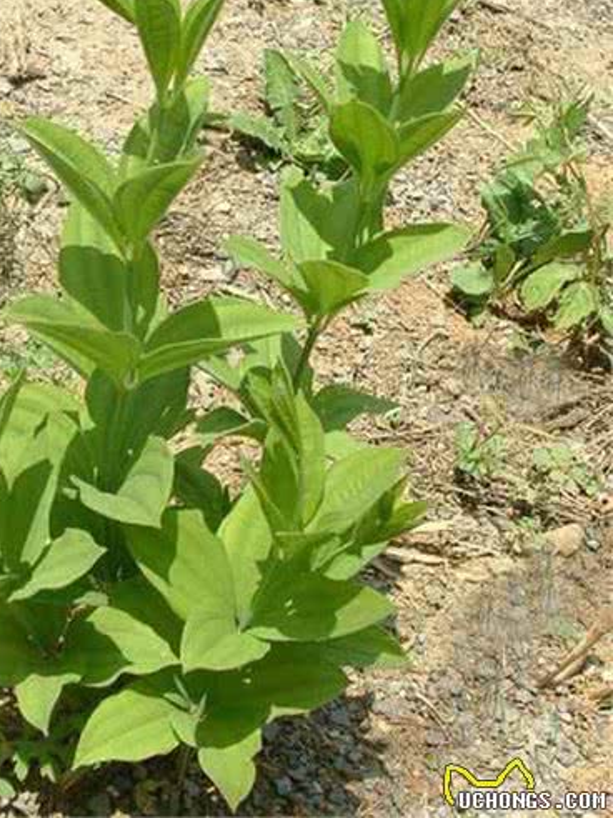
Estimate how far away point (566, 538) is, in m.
2.695
